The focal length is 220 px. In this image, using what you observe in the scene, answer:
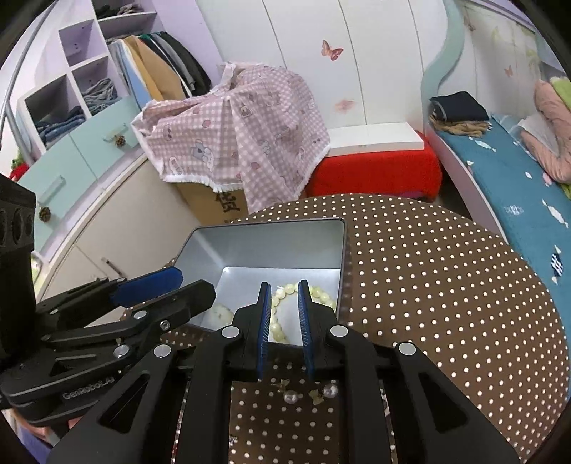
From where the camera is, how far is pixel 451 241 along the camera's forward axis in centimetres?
17.7

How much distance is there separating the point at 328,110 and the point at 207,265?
1.293 meters

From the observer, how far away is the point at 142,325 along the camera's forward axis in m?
0.080

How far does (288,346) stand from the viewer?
0.344ft

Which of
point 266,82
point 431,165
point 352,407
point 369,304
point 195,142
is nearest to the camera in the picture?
point 352,407

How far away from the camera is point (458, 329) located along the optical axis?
0.405 feet

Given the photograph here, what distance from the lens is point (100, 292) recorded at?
11.4 centimetres

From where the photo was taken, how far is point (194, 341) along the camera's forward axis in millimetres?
196

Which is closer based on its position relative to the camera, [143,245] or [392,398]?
[392,398]

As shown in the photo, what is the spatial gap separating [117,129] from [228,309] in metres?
0.945

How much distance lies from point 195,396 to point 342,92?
1.409 metres

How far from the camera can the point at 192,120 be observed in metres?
0.612

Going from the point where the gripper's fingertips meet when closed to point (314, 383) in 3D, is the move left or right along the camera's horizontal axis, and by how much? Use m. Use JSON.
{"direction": "right", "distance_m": 0.024}

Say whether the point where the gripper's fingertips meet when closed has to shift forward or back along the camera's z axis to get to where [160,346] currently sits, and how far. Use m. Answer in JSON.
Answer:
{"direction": "back", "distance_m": 0.064}

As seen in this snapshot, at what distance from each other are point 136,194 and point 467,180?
4.364 feet

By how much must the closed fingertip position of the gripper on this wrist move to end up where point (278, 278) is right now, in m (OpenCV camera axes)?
(-0.004, 0.004, 0.088)

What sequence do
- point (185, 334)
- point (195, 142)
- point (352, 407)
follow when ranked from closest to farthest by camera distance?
point (352, 407), point (185, 334), point (195, 142)

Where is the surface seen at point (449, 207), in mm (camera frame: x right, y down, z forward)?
(992, -177, 1021)

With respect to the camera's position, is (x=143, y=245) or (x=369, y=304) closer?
(x=369, y=304)

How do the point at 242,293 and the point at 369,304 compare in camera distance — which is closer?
the point at 369,304

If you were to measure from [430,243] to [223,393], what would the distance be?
0.217 m

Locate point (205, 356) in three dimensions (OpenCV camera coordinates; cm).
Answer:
(-2.6, 4.0, 6.5)

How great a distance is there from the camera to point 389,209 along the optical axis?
0.763 feet

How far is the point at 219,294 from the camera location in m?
0.226

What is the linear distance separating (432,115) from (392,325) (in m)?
1.289

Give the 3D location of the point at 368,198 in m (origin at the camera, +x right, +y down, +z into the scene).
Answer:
(0.109, -0.049, 0.257)

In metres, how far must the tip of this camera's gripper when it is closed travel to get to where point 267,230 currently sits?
0.069
